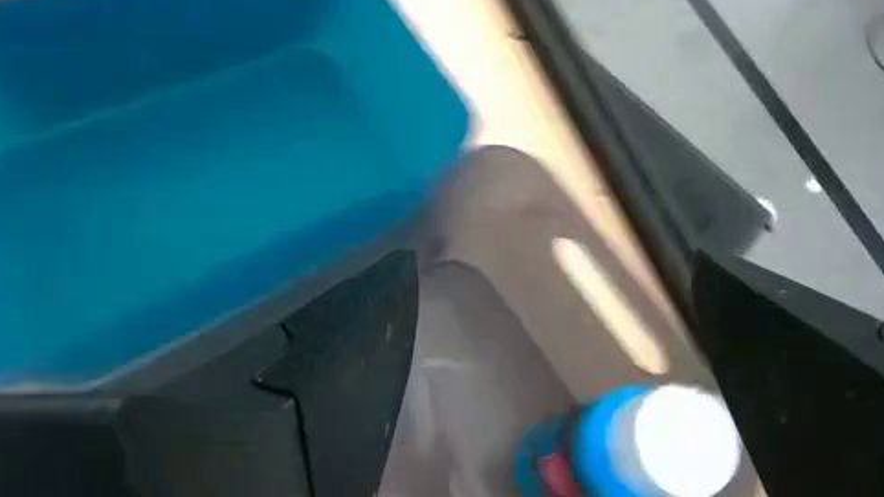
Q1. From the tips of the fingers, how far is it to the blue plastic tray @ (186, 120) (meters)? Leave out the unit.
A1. 0.228

